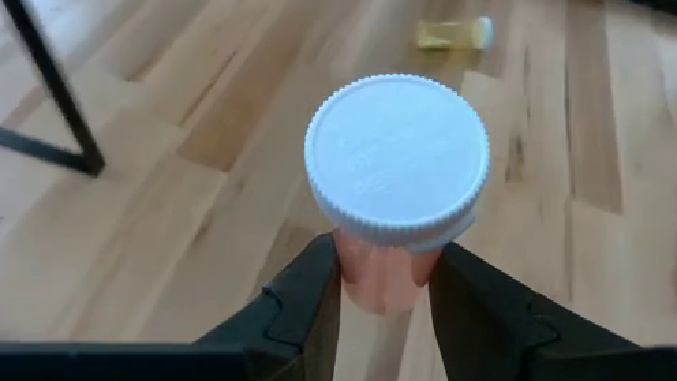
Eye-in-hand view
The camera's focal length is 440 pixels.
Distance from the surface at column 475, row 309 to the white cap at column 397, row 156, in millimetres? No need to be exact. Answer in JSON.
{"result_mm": 31}
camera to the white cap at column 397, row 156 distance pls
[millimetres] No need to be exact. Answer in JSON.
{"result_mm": 66}
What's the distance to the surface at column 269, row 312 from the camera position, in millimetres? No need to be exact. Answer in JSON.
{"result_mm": 68}
